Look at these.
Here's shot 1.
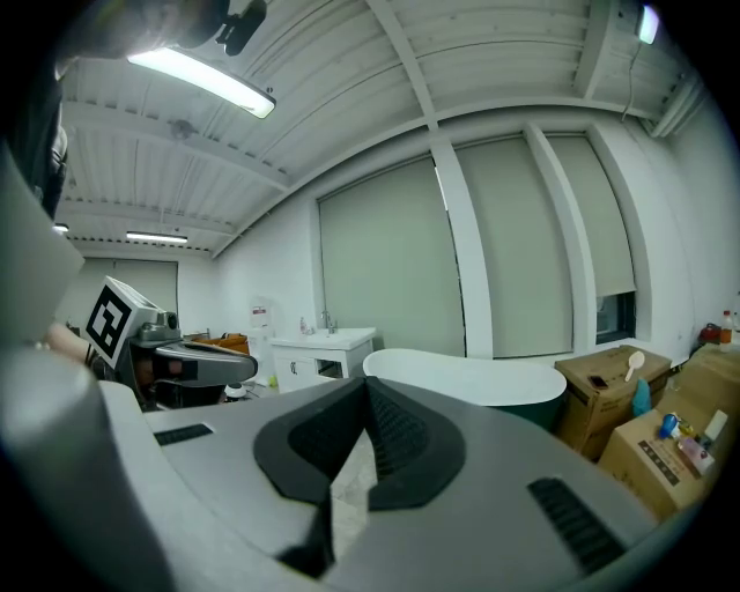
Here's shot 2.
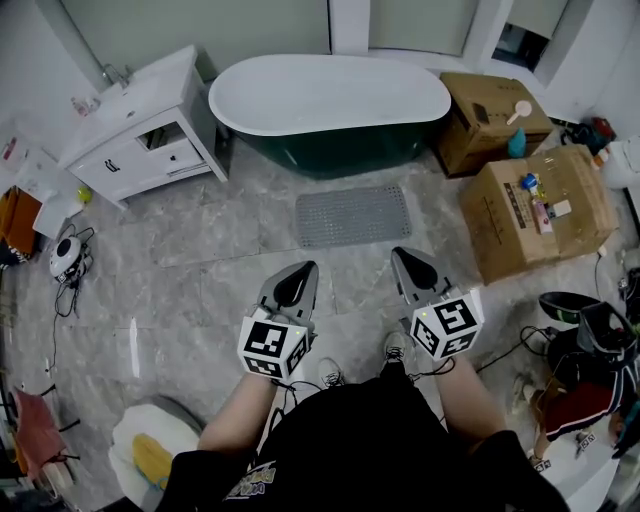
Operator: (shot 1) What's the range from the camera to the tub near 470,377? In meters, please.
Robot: about 1.14 m
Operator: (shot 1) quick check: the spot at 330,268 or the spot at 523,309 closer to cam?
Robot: the spot at 523,309
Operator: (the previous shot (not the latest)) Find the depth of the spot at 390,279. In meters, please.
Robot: about 1.72 m
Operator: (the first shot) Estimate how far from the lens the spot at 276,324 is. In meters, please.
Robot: about 2.39 m
